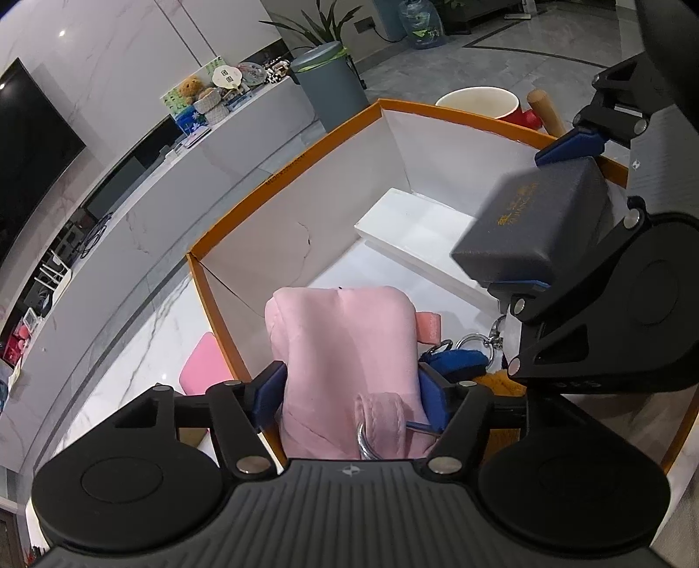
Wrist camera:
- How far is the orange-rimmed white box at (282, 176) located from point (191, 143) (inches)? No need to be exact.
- I get 56 inches.
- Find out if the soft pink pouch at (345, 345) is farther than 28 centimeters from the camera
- no
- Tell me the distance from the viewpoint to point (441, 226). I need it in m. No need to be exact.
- Estimated at 0.25 meters.
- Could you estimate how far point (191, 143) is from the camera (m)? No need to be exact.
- Depth: 1.31 meters.
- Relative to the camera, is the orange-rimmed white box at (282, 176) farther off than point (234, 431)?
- yes
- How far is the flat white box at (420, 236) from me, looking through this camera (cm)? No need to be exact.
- It's 25 centimeters away.
